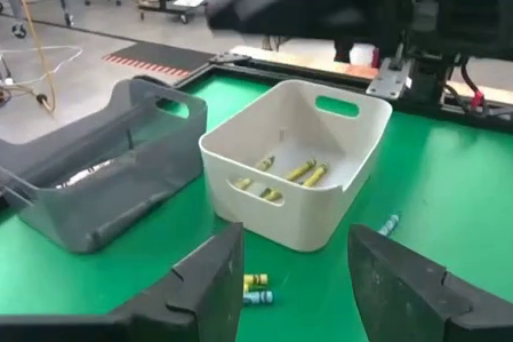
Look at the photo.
Question: If a photographer sorted just the blue-green crayon at [254, 297] and the yellow-green crayon at [322, 169] into near and far layers, would the blue-green crayon at [254, 297] go in the background or the foreground?
a: the foreground
b: the background
Answer: a

Question: Scanning this photo from top to bottom, which do you reach first, the yellow-green crayon at [322, 169] or the blue-green crayon at [254, 297]?
a: the yellow-green crayon
b: the blue-green crayon
Answer: a

